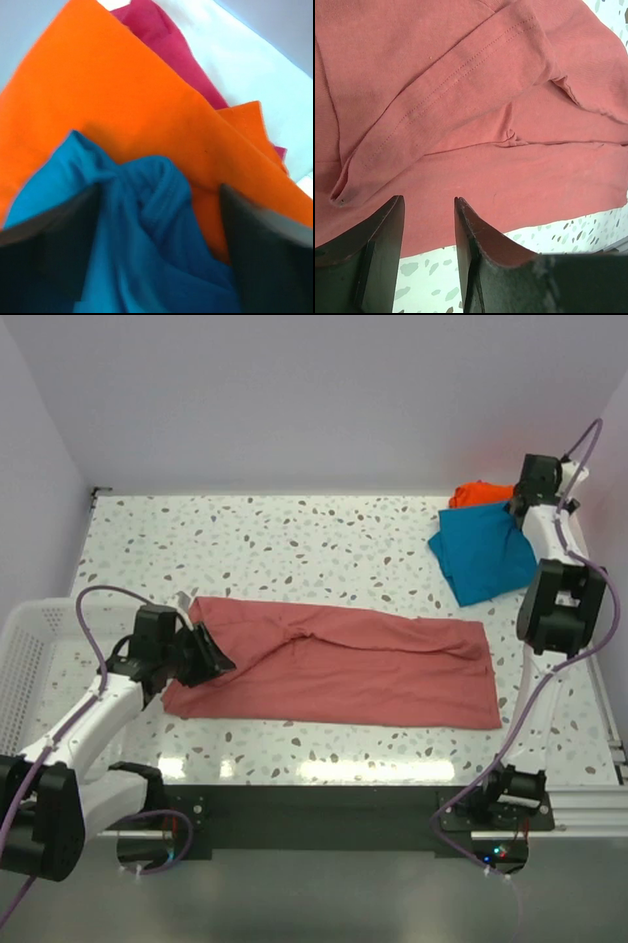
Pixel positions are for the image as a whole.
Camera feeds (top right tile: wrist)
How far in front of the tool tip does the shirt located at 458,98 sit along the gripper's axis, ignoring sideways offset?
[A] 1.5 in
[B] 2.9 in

B

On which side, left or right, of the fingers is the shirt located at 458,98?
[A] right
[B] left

A

